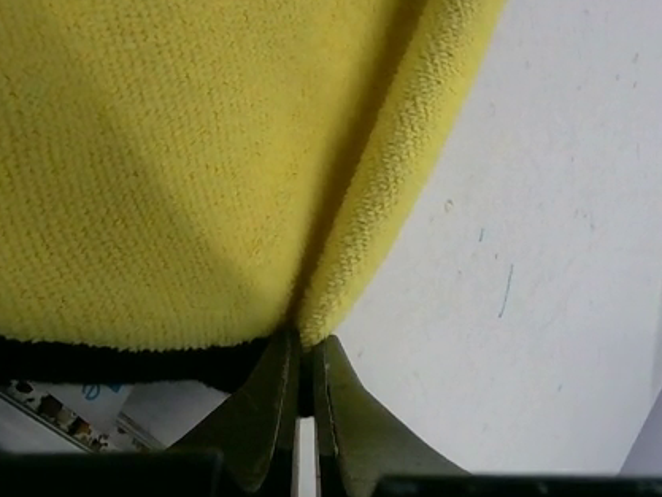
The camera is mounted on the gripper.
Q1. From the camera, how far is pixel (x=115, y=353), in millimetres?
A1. 123 mm

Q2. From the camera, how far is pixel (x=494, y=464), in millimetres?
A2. 326 mm

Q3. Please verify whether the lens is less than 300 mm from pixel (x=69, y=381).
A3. yes

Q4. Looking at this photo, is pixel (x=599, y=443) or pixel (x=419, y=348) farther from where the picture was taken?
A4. pixel (x=599, y=443)

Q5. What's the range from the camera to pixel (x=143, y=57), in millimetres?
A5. 114 mm

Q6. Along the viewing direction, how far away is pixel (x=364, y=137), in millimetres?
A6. 155 mm

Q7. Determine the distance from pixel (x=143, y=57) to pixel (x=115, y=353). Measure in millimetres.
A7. 57 mm

